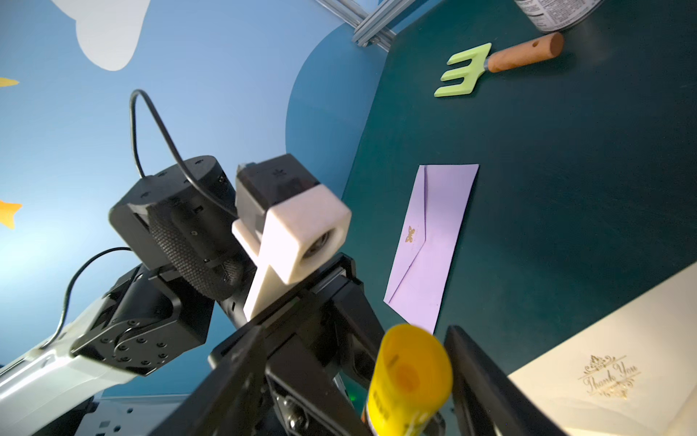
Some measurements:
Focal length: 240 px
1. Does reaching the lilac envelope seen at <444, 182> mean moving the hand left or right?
Right
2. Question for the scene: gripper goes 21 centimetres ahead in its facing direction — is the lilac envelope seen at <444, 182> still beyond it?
Yes
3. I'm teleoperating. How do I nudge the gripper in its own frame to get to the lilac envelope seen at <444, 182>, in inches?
Right: 5.2 inches, then down: 1.8 inches, then forward: 10.8 inches
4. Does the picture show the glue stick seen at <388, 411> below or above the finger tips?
Below
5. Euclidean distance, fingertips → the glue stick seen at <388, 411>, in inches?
Roughly 0.8 inches
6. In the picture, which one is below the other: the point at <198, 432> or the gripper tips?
The point at <198, 432>
